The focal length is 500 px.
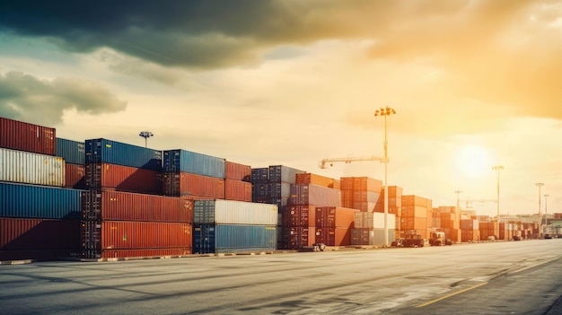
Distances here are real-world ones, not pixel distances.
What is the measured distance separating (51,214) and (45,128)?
7021 mm

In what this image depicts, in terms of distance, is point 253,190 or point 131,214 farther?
point 253,190

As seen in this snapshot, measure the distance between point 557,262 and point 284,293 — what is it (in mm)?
29583

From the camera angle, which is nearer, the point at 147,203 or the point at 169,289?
the point at 169,289

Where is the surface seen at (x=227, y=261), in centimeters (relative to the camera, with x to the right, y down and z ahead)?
(-407, 794, 3847)

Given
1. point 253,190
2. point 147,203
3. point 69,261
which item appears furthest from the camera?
point 253,190

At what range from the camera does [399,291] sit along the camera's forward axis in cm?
1933

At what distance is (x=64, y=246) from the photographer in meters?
39.5

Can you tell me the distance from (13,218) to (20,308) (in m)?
23.8

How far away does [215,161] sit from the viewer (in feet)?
180

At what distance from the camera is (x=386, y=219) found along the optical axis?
2889 inches

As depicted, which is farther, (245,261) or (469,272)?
(245,261)

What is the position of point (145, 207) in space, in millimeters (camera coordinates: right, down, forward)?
(-11519, 4286, 43031)

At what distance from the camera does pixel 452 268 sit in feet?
103

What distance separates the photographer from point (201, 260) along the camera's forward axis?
3972cm

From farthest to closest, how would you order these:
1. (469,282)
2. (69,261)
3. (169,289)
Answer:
(69,261), (469,282), (169,289)

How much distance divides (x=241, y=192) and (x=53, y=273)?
33.5m

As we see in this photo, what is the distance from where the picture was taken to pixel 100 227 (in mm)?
38531

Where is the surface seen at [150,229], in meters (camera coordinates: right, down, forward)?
(-11.11, 6.11, 42.94)

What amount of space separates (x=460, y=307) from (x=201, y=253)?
118 ft

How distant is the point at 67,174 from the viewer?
145 feet

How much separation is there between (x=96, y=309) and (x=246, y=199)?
45.1 meters

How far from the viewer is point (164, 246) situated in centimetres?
4462
